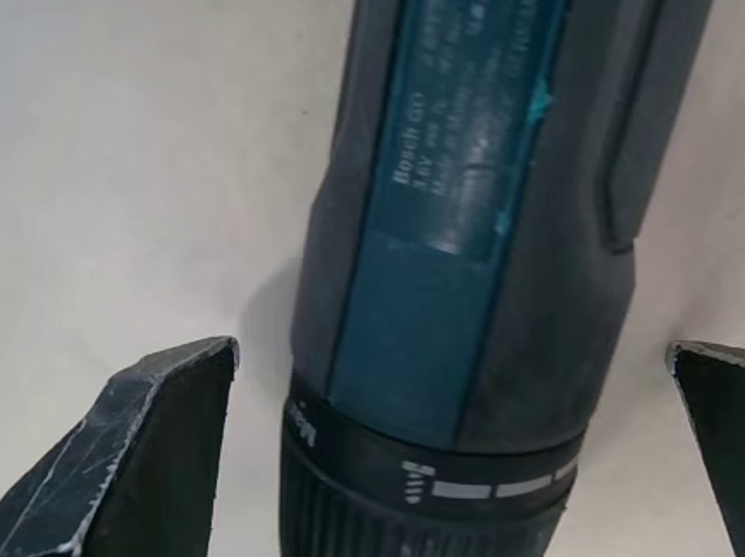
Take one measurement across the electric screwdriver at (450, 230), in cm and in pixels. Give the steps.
Physical size ≈ 3.8 cm
Edge pixels: (316, 195), (633, 278)
Apparent size = √((633 − 316)² + (278 − 195)²) = 328 px
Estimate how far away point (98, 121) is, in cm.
10.0
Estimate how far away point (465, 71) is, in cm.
6.5
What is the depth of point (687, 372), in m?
0.099
